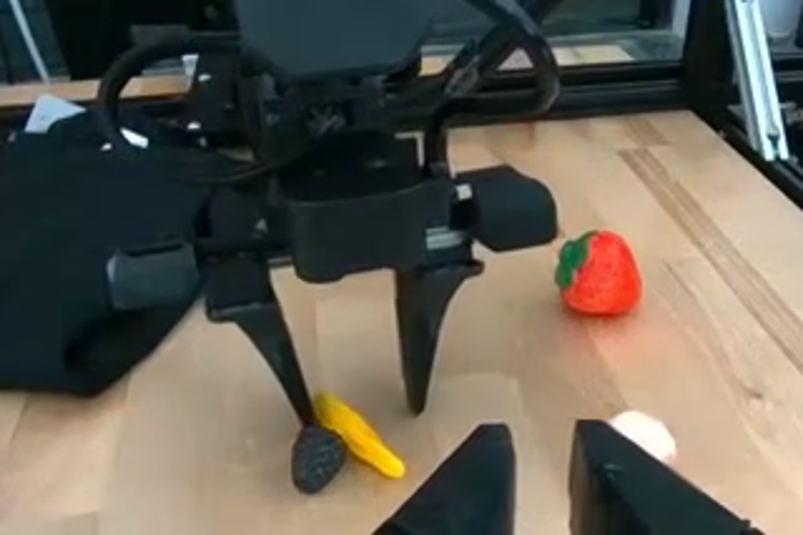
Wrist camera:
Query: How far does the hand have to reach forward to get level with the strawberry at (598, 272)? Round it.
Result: 31 cm ahead.
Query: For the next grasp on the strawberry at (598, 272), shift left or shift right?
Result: Pretty sure it's right.
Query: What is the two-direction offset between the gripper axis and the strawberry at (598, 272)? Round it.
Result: Go 6 cm to the right and 7 cm down.
